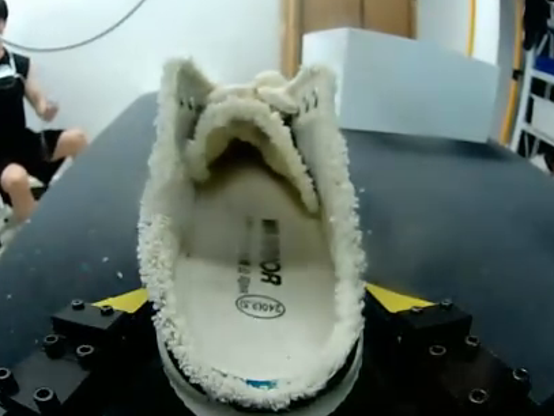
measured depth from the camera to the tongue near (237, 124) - 5.0 inches
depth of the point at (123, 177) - 9.4 inches
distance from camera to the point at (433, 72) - 13.4 inches
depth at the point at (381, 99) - 14.3 inches
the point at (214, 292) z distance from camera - 3.9 inches
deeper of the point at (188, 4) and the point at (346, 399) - The point at (188, 4)
